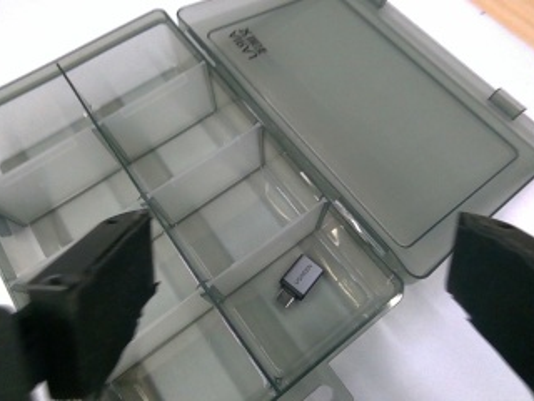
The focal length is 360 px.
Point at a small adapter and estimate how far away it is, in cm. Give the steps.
Position in the image: (297, 279)
Opposite edges: (280, 303), (313, 263)
Size in pixels = sqrt((313 - 280)^2 + (303 - 263)^2) = 52 px
Physical size ≈ 2.6 cm
Distance = focal length * physical size / size in pixels = 360 * 2.6 / 52 = 18.0 cm
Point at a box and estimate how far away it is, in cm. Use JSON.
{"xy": [349, 161], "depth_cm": 20.8}
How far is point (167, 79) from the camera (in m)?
0.23
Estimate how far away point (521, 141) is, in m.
0.21
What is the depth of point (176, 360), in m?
0.17
